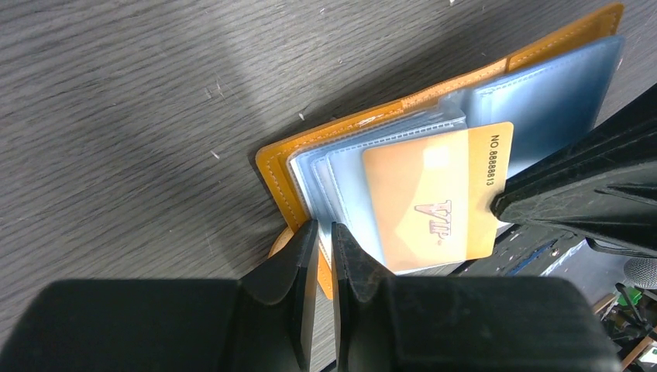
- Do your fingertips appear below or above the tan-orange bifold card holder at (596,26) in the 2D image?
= below
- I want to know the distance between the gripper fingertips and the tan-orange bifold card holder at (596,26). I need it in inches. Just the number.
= 5.0
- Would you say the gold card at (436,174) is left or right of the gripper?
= right
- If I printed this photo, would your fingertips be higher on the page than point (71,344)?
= yes
